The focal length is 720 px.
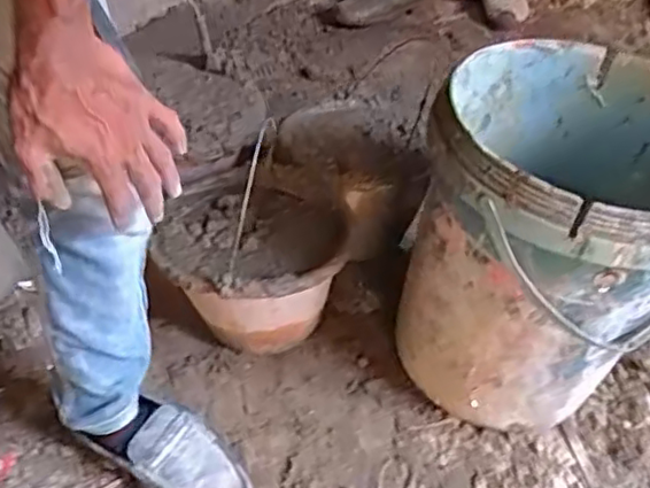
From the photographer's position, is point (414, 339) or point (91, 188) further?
point (414, 339)

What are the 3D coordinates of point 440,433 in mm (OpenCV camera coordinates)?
(140, 233, 886)

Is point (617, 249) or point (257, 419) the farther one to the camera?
point (257, 419)

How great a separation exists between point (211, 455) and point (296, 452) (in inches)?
4.14

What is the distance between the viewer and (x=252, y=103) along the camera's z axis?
104.9 cm

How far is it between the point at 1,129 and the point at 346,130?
1.855ft

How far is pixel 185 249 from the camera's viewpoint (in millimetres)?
883

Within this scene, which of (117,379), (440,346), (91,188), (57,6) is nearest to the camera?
(57,6)

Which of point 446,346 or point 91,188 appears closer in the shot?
point 91,188

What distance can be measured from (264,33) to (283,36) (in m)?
0.039

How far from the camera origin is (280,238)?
2.973ft

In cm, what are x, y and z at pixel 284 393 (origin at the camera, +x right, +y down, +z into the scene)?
(-5.3, 19.3, 92.1)

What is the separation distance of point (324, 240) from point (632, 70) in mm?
403

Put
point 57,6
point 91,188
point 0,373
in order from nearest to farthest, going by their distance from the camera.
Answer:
point 57,6 < point 91,188 < point 0,373

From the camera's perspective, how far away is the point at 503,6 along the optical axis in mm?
1612

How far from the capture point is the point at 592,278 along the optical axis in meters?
0.680

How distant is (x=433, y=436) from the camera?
2.891 feet

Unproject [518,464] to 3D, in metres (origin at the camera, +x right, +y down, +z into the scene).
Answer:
(0.228, 0.262, 0.860)

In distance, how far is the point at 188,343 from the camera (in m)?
1.006

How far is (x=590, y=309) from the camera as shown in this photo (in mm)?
711

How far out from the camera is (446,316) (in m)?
0.814

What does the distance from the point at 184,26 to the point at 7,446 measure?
1027mm

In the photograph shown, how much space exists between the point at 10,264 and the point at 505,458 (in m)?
0.721
